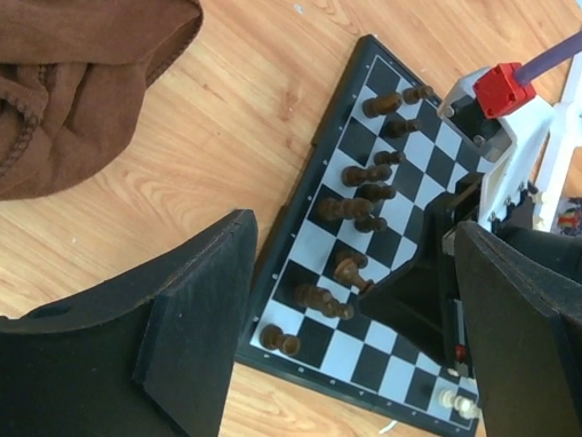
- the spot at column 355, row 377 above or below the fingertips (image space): Below.
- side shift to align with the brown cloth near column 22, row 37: 174 millimetres left.
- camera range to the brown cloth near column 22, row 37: 251 millimetres.
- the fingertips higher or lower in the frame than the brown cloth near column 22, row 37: Lower.
